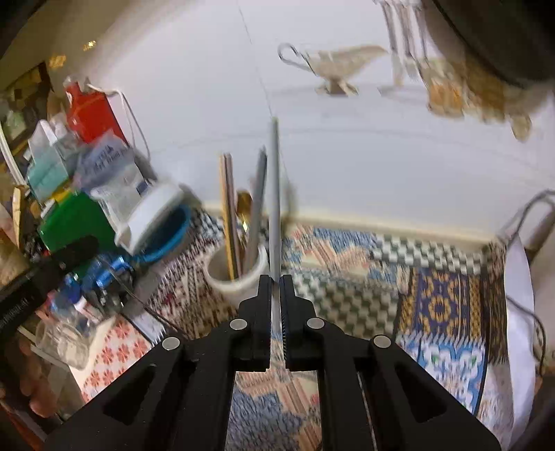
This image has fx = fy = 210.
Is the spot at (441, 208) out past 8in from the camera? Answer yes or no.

Yes.

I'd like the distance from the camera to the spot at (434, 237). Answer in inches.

11.5

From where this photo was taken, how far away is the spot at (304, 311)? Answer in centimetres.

8.8

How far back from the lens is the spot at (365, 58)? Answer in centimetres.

17.2

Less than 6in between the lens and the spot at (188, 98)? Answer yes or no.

No.

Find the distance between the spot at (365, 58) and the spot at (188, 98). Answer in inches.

11.3

